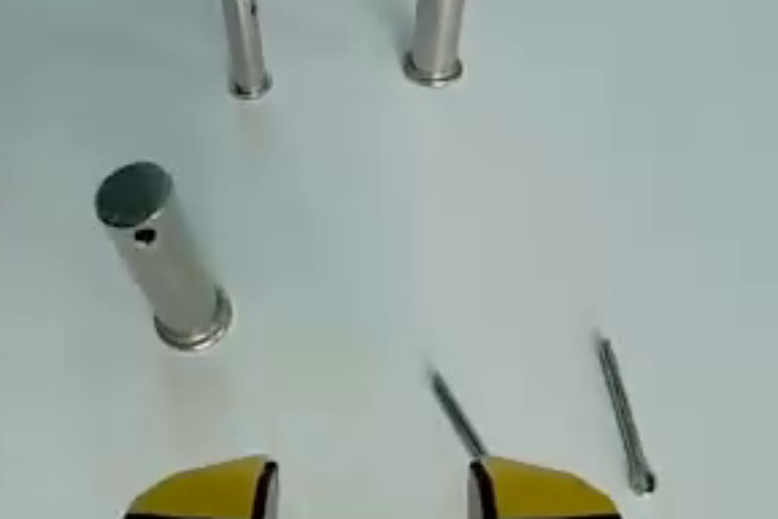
Query: What would you say the width of the metal pin at pixel (136, 198) is? Use mm.
Result: 18 mm.
Query: Give me the depth of the metal pin at pixel (136, 198). Use mm.
Result: 124 mm.
